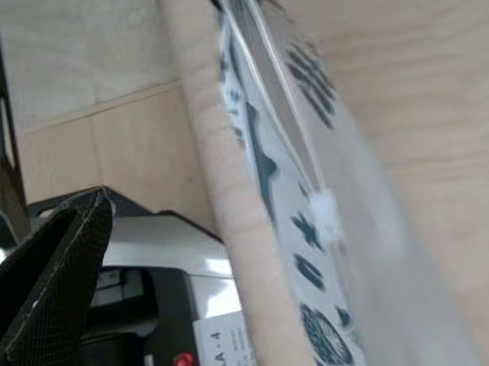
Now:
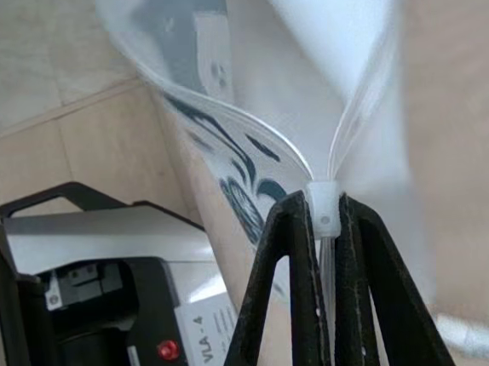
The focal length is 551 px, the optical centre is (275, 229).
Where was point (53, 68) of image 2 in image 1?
[90, 65]
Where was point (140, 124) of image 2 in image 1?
[172, 128]
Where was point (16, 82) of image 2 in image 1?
[53, 77]
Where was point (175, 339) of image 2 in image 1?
[192, 352]
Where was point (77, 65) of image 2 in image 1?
[114, 64]
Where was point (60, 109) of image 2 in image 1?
[94, 107]
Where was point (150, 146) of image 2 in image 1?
[179, 151]
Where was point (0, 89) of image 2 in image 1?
[37, 83]
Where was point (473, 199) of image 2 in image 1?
out of view
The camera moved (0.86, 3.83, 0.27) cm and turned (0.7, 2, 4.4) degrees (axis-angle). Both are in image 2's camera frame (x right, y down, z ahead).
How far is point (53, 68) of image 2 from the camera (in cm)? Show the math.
Same point in image 1: (90, 65)
Lens distortion: small
With the camera's turn undone = (90, 65) rotated by (-0.7, -2, -4.4) degrees = (57, 86)
Parallax in y = 86 − 68 = 18 px
Pixels from centre = 86 − 229 = -143 px
Depth = (focal length × move down − pixels from centre × move ahead) ÷ parallax = (551 × 3.83 − (-143) × 0.27) ÷ 18 = (2110.33 − (-38.61)) ÷ 18 = 2148.94 ÷ 18 = 119.4 cm
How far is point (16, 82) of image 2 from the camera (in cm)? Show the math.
Same point in image 1: (53, 77)
Lens distortion: small
With the camera's turn undone = (53, 77) rotated by (-0.7, -2, -4.4) degrees = (20, 100)
Parallax in y = 100 − 82 = 18 px
Pixels from centre = 100 − 229 = -129 px
Depth = (focal length × move down − pixels from centre × move ahead) ÷ parallax = (551 × 3.83 − (-129) × 0.27) ÷ 18 = (2110.33 − (-34.83)) ÷ 18 = 2145.16 ÷ 18 = 119.2 cm
